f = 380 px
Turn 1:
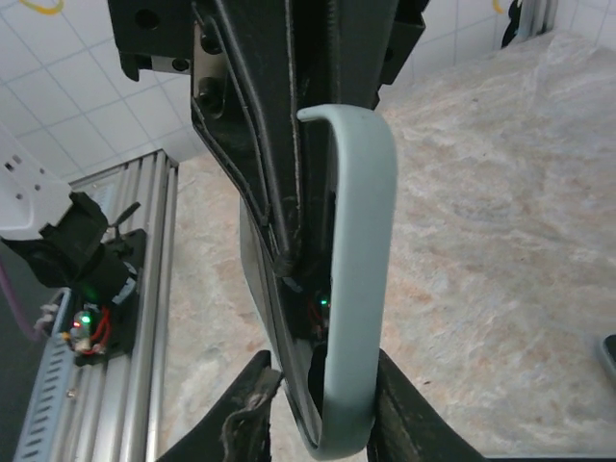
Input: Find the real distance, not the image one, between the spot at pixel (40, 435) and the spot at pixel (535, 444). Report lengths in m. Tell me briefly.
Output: Just about 0.461 m.
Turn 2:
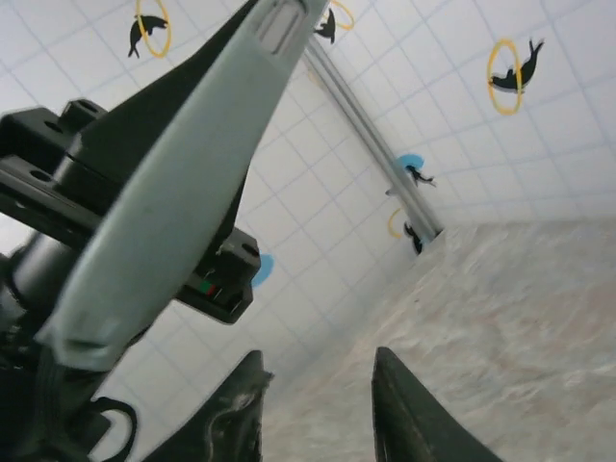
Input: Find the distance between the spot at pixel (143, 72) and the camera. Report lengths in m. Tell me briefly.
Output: I'd estimate 0.671 m.
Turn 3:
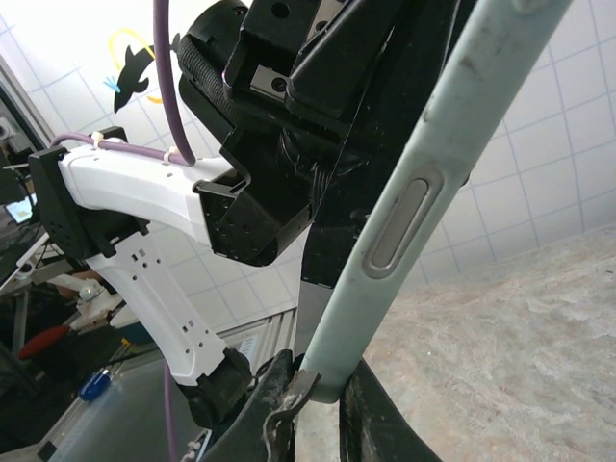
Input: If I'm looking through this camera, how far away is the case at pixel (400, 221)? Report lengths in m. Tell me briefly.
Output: It's about 0.059 m away.
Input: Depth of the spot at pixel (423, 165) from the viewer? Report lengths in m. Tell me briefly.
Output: Roughly 0.054 m from the viewpoint.
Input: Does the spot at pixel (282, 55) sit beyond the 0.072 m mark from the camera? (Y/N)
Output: Y.
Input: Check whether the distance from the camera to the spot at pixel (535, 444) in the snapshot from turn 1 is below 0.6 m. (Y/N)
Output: Y.
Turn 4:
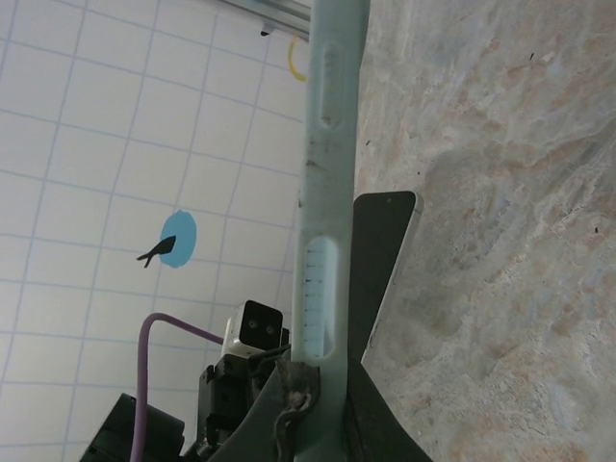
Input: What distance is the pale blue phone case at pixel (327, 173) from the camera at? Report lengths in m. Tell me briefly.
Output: I'd estimate 0.074 m.
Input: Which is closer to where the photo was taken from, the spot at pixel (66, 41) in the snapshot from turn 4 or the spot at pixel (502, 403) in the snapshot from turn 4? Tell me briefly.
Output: It's the spot at pixel (502, 403) in the snapshot from turn 4.
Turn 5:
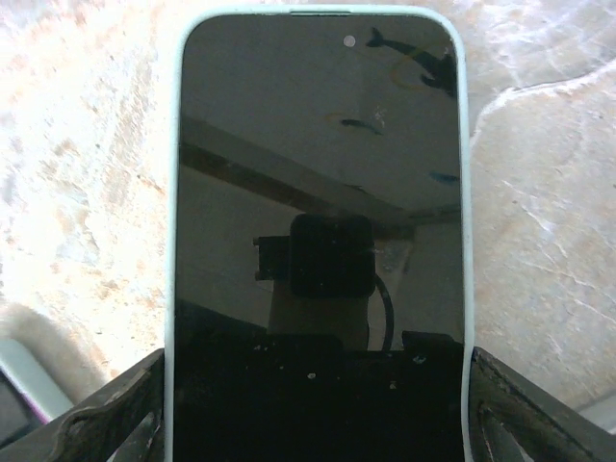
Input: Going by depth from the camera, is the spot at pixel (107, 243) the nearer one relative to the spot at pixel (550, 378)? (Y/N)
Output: N.
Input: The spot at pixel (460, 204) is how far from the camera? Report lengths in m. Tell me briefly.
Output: It's 0.090 m away.
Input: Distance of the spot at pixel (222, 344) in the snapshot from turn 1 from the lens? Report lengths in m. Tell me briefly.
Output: The camera is 0.400 m from the spot at pixel (222, 344) in the snapshot from turn 1.
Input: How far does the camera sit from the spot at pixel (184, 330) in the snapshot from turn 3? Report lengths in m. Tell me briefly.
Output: Looks like 0.454 m.
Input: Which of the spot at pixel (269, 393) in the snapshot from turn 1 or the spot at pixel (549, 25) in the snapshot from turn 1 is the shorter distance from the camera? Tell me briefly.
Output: Closer: the spot at pixel (269, 393) in the snapshot from turn 1
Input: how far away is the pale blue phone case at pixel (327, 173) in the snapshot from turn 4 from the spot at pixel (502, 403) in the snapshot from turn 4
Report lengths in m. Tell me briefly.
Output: Close to 0.200 m.
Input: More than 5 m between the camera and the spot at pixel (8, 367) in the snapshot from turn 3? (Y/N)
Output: N.
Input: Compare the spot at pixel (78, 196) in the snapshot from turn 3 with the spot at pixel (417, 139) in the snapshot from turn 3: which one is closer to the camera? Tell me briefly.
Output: The spot at pixel (417, 139) in the snapshot from turn 3 is closer to the camera.
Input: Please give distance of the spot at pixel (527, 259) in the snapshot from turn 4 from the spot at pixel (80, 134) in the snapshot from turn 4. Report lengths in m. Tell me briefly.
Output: Somewhere around 0.553 m.
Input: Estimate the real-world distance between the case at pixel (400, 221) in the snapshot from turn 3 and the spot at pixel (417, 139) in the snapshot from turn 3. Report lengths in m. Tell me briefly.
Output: About 0.013 m, straight-line.
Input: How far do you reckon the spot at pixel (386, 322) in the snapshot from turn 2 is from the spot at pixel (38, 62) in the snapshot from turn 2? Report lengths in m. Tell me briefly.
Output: Looks like 0.729 m.
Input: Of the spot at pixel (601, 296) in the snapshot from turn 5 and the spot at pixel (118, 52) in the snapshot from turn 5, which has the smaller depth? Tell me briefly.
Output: Going with the spot at pixel (601, 296) in the snapshot from turn 5.
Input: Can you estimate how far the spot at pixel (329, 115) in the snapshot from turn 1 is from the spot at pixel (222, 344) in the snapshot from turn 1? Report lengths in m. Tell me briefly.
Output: Roughly 0.372 m.
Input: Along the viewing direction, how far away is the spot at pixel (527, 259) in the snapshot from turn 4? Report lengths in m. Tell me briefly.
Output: The depth is 0.211 m.
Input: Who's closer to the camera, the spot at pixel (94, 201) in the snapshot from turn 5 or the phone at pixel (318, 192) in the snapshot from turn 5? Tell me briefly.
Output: The phone at pixel (318, 192) in the snapshot from turn 5 is nearer.
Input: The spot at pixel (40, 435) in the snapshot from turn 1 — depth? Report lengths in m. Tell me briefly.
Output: It's about 0.384 m away.
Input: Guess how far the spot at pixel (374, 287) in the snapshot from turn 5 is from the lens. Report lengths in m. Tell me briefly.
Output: Roughly 0.088 m from the viewpoint.
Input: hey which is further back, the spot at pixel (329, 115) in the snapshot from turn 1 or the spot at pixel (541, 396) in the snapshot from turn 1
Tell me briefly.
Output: The spot at pixel (541, 396) in the snapshot from turn 1 is the more distant one.
